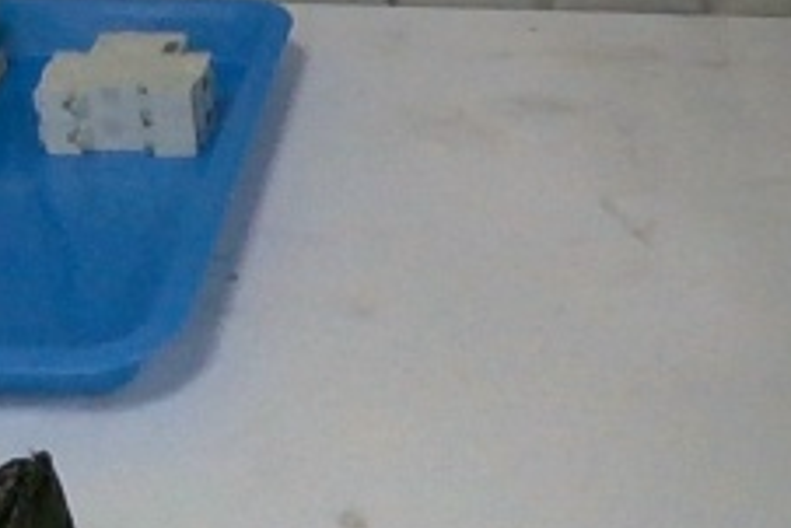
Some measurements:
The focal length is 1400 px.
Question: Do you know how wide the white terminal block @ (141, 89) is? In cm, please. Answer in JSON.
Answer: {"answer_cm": 8.2}

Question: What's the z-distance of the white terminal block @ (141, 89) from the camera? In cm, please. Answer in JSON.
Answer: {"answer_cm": 64.4}

